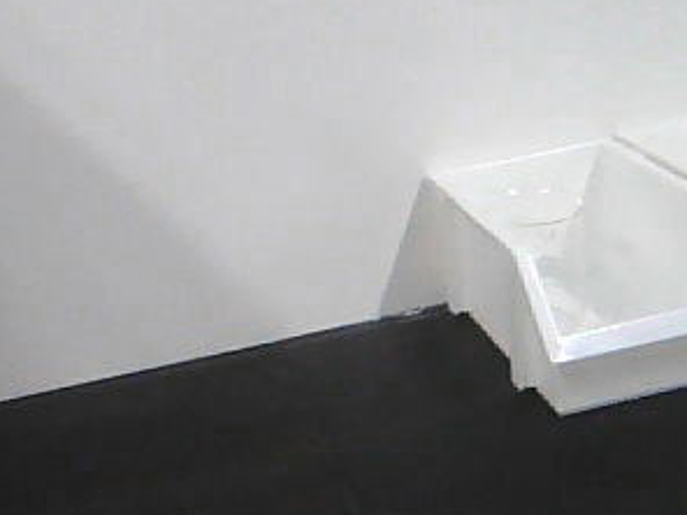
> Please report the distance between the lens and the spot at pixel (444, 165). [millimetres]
I'd say 895 millimetres.
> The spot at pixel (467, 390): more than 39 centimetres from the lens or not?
Yes
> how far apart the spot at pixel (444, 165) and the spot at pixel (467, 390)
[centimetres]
The distance is about 19.2 centimetres.
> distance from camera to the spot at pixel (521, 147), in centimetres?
Looks like 90.7 centimetres.
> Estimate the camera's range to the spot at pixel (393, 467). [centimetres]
Depth: 72.1 centimetres.
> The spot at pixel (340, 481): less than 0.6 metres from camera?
No
